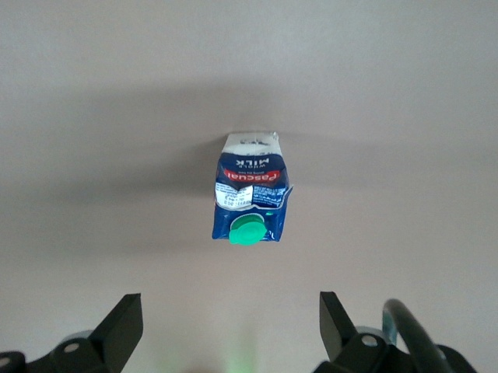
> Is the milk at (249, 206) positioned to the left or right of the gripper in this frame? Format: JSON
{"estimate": "right"}
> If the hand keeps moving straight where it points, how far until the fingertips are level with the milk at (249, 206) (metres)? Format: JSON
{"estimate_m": 0.113}
